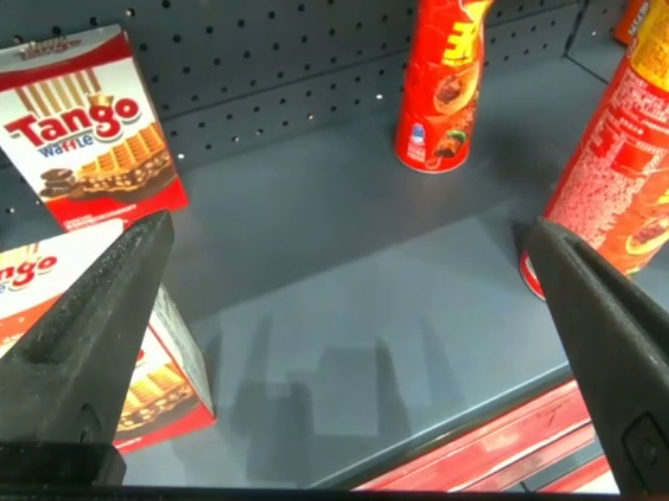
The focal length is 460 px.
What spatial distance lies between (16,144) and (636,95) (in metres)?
0.344

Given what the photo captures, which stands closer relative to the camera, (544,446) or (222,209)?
(544,446)

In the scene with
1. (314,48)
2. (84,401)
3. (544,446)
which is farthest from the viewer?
(314,48)

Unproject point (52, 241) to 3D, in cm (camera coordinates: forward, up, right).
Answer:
(17.6, 0.4, -11.1)

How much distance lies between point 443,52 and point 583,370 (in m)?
0.266

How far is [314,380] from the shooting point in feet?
0.946

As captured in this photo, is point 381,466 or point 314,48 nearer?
point 381,466

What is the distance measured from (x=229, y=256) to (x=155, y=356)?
0.165 m

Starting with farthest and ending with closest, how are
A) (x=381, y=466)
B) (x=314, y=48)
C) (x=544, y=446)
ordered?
(x=314, y=48)
(x=544, y=446)
(x=381, y=466)

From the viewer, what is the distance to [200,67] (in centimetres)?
35.5

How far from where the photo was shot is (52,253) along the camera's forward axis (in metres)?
0.171

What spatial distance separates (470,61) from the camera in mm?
321

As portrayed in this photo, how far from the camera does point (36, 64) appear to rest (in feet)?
0.887

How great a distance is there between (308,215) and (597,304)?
0.966 feet

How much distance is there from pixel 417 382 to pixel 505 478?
0.091 metres

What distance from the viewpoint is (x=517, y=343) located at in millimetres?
305

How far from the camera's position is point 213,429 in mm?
269

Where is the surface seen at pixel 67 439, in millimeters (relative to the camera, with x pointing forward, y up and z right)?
(73, -31, -44)

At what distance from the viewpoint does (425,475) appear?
26.6 centimetres

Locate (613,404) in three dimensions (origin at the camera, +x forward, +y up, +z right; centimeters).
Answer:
(9.2, -3.0, 5.5)

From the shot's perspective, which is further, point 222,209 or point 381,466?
point 222,209

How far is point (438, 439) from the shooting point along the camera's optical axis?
0.268 m

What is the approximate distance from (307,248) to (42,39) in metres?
0.230
